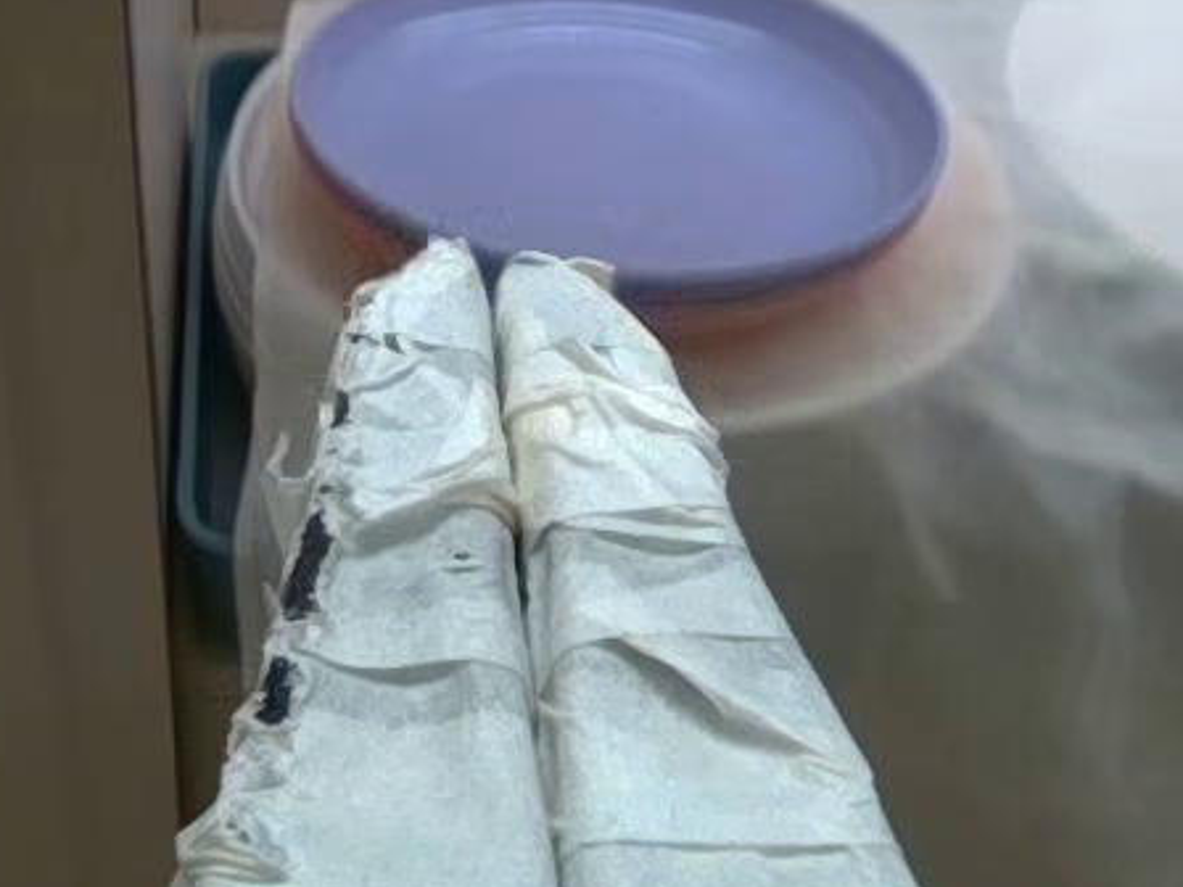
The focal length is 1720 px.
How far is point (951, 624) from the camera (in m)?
0.463
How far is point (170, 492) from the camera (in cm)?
45.8
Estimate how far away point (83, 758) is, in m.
0.464
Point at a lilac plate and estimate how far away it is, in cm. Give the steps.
Pixel: (629, 109)
Edge pixels: (322, 28), (926, 201)
Span in pixels = sqrt((926 - 322)^2 + (201 - 28)^2) = 628 px
Physical span ≈ 19.1 cm
Depth = focal length * physical span / span in pixels = 1720 * 19.1 / 628 = 52.3 cm
